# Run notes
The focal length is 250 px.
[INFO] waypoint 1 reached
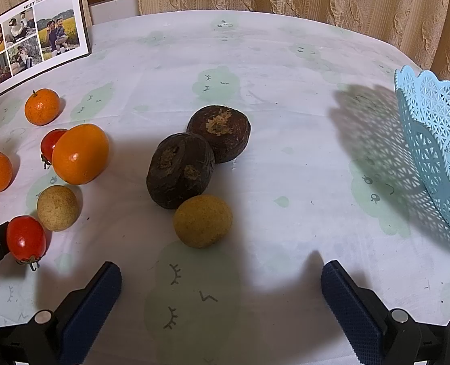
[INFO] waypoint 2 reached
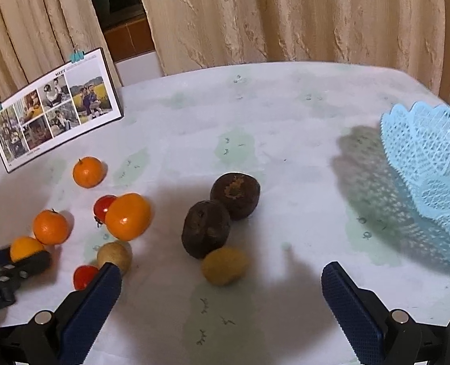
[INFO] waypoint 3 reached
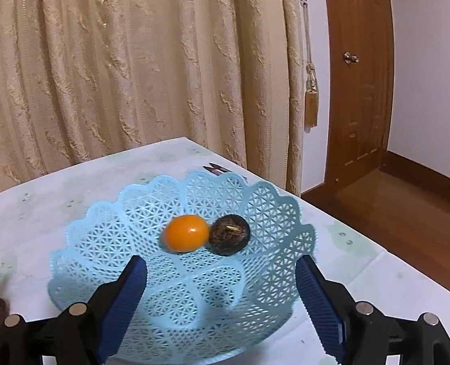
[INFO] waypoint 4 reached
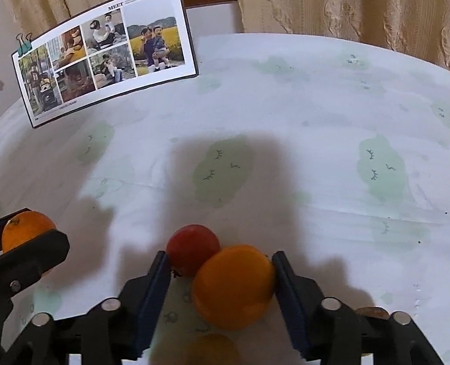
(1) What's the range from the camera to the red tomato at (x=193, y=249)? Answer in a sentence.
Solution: Looking through the camera, the red tomato at (x=193, y=249) is about 12.1 cm away.
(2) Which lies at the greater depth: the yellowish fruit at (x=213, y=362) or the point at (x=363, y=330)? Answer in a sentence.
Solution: Between the yellowish fruit at (x=213, y=362) and the point at (x=363, y=330), the greater distance from the camera belongs to the yellowish fruit at (x=213, y=362).
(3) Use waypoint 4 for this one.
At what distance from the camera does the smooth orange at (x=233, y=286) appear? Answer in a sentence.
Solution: Measured from the camera, the smooth orange at (x=233, y=286) is 9.7 cm away.
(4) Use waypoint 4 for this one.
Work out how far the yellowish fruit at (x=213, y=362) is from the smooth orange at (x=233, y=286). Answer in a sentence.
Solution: The estimated distance from the smooth orange at (x=233, y=286) to the yellowish fruit at (x=213, y=362) is 3.5 cm.
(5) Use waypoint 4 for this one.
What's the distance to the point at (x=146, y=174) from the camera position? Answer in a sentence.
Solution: The distance between the lens and the point at (x=146, y=174) is 19.5 cm.
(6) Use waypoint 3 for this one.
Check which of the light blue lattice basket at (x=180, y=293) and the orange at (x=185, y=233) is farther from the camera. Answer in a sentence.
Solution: Comparing the light blue lattice basket at (x=180, y=293) with the orange at (x=185, y=233), the object at greater depth is the orange.
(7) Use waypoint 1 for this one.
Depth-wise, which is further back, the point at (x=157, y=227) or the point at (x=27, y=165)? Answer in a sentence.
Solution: Comparing the point at (x=157, y=227) with the point at (x=27, y=165), the object at greater depth is the point at (x=27, y=165).
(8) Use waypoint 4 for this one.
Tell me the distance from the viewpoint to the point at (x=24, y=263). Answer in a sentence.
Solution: From where the picture was taken, the point at (x=24, y=263) is about 7.8 cm away.
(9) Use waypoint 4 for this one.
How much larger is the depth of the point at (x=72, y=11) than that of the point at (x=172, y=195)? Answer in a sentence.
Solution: From the viewpoint, the point at (x=72, y=11) is farther than the point at (x=172, y=195) by approximately 33.3 cm.
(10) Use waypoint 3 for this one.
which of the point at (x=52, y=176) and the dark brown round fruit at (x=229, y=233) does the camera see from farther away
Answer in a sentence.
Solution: Of the two, the point at (x=52, y=176) and the dark brown round fruit at (x=229, y=233), the farther is the point at (x=52, y=176).
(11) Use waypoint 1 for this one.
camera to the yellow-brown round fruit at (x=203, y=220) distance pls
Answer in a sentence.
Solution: The distance between the camera and the yellow-brown round fruit at (x=203, y=220) comes out to 11.0 cm.
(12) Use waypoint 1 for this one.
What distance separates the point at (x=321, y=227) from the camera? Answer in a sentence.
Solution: The range from the camera to the point at (x=321, y=227) is 12.7 cm.
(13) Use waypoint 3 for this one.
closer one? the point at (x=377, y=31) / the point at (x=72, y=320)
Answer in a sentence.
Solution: Measured from the camera, the closer of the point at (x=377, y=31) and the point at (x=72, y=320) is the point at (x=72, y=320).
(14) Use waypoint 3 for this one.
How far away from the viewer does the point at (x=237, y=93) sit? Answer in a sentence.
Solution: The distance between the lens and the point at (x=237, y=93) is 80.8 cm.
